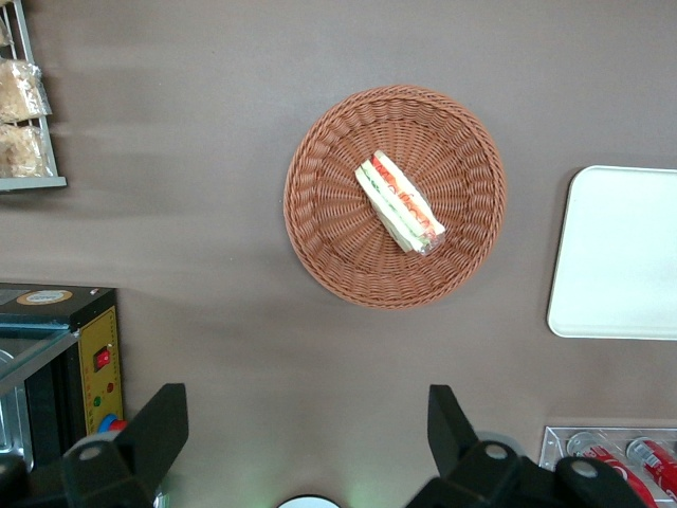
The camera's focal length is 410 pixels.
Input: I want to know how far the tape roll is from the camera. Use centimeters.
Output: I can't find the tape roll in this picture.
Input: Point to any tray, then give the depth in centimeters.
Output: <619, 254>, 62.5 cm
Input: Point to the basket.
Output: <318, 234>
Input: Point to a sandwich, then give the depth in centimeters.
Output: <399, 201>, 50.3 cm
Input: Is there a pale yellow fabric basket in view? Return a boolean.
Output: false
